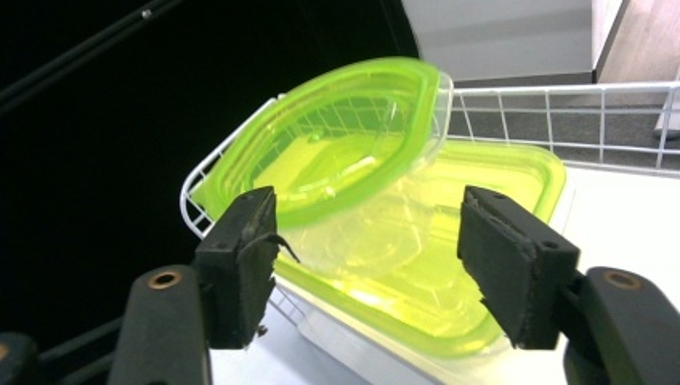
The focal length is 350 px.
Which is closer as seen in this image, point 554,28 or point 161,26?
point 161,26

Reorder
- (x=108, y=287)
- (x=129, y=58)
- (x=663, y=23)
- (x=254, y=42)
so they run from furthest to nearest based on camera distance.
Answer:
(x=663, y=23) > (x=254, y=42) > (x=108, y=287) > (x=129, y=58)

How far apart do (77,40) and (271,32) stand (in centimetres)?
58.8

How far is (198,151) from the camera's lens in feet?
3.851

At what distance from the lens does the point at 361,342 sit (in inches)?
15.37

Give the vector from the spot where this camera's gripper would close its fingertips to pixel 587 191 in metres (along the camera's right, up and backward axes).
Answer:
(0.133, 0.007, -0.086)

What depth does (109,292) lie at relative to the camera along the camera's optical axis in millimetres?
1080

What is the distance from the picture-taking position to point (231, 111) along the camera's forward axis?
122.3cm

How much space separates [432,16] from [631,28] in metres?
0.844

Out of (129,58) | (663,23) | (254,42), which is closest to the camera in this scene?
(129,58)

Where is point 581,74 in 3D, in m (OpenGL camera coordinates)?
(1.048, 0.509, -1.497)

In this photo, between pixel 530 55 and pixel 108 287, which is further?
pixel 530 55

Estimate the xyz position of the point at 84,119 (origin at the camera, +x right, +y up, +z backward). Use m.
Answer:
(-0.694, 0.197, -0.941)

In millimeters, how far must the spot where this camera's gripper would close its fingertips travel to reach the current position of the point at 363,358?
317

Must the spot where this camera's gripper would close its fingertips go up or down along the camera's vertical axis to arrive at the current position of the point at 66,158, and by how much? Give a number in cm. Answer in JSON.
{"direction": "up", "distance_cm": 9.8}

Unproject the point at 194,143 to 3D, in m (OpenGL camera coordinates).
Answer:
(-0.483, 0.162, -1.163)

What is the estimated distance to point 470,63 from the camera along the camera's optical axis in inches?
69.09

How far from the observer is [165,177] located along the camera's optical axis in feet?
3.684

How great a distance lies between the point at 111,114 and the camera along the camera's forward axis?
3.215 ft

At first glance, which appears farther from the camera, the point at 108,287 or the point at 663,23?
the point at 663,23

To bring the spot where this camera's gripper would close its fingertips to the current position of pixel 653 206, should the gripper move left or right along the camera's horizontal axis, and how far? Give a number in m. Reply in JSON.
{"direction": "right", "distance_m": 0.153}

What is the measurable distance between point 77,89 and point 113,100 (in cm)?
8.3

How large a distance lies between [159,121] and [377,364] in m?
1.006

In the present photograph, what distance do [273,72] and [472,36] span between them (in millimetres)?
997

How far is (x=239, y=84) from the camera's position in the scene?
122.0cm

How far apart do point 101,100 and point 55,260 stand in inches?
18.41

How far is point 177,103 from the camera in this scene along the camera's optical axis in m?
1.095
